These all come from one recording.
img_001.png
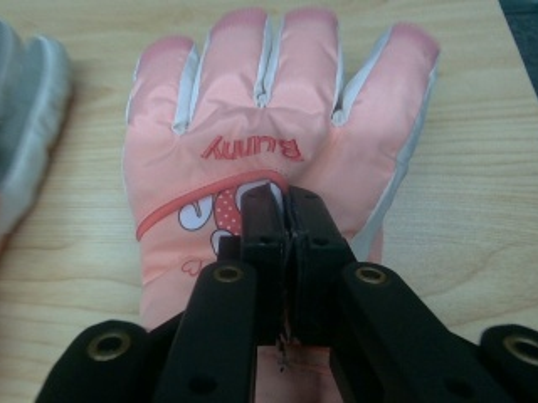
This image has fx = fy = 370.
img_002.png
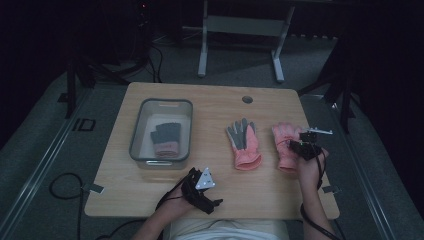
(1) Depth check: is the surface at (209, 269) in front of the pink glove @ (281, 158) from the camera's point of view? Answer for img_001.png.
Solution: yes
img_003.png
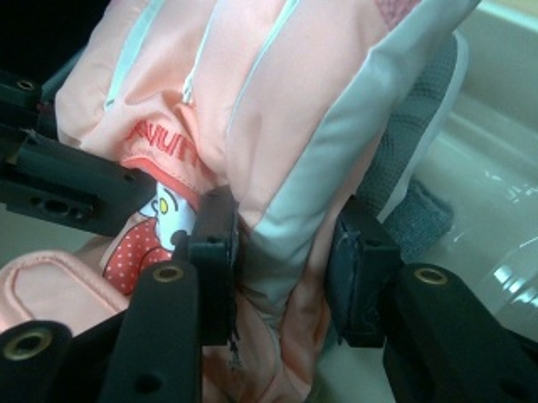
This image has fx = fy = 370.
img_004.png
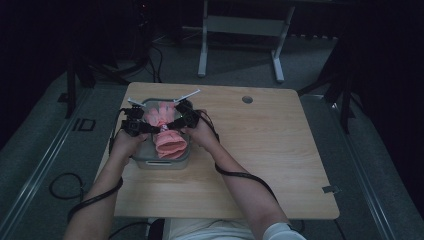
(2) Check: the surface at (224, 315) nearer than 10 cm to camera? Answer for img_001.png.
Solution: yes
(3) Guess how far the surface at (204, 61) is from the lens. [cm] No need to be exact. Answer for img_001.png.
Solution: 15 cm
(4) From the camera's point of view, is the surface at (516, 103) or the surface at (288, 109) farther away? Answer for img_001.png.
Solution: the surface at (516, 103)
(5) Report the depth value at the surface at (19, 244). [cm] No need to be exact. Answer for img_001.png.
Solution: 17 cm
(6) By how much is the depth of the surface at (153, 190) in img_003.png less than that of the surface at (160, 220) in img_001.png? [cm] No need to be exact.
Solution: 4 cm
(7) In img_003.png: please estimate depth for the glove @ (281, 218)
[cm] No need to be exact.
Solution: 8 cm
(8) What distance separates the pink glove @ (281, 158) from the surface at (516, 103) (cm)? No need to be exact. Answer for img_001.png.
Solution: 14 cm
